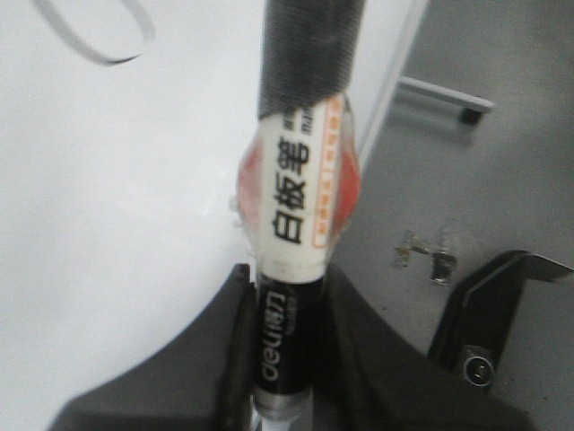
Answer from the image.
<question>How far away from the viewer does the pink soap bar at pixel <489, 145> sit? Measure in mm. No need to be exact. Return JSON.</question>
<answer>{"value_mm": null}</answer>
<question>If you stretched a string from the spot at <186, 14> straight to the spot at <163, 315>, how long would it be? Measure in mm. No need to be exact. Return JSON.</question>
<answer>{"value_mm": 199}</answer>
